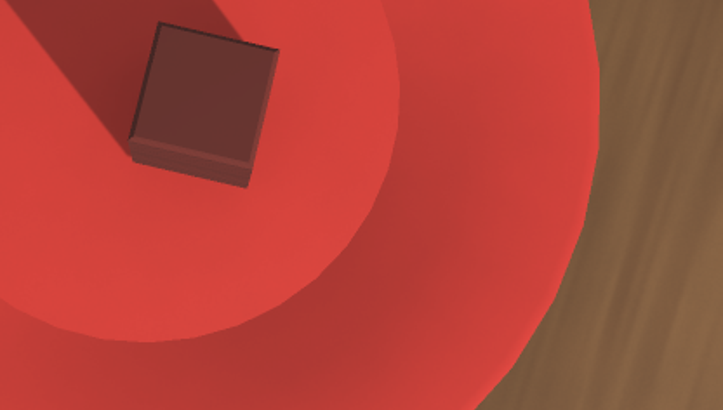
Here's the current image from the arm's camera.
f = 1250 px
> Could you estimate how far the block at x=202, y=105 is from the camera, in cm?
The depth is 29.8 centimetres.
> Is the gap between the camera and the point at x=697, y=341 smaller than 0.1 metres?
Nope
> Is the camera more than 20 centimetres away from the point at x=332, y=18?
Yep
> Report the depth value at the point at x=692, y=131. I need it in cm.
Roughly 35.0 centimetres from the viewpoint.
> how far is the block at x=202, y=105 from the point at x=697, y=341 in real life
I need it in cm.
They're about 14.6 centimetres apart.
